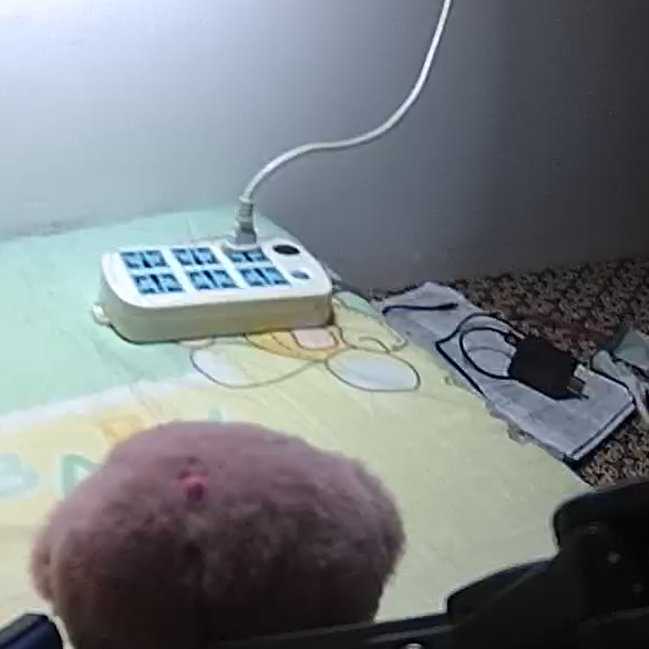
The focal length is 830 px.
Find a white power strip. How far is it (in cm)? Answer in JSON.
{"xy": [215, 284], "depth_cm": 59.5}
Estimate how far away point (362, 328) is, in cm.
64.6
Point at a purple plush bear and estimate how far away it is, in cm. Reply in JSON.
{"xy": [203, 550], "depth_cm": 12.4}
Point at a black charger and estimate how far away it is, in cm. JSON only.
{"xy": [536, 361], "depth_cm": 85.3}
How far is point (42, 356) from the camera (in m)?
0.54
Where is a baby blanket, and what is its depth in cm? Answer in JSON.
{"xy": [6, 349], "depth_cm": 53.7}
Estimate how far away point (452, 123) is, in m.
0.92
